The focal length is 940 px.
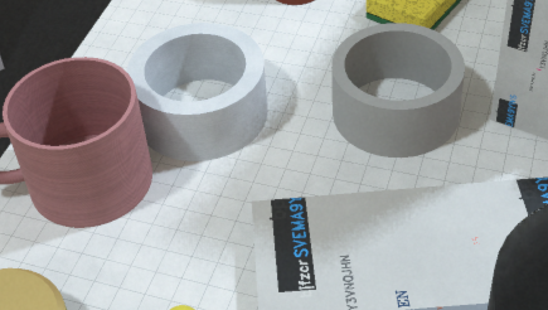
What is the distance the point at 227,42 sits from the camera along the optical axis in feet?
2.345

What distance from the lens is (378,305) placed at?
0.576 m

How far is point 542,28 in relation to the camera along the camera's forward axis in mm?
625

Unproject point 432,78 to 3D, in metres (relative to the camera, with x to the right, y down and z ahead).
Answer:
(0.121, -0.058, 0.723)

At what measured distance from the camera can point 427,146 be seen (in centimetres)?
68.1

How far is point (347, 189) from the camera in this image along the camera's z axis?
0.666 m

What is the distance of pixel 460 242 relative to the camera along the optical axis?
1.984 ft

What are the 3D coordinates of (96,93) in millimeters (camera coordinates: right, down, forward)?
(-129, -44, 680)

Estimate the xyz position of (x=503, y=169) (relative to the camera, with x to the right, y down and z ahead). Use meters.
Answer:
(0.160, 0.010, 0.671)

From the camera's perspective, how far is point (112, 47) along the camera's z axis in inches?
31.05

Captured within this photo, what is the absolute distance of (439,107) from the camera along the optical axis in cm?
65.7

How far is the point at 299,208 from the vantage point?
2.069 ft

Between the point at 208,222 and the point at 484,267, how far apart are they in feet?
0.610
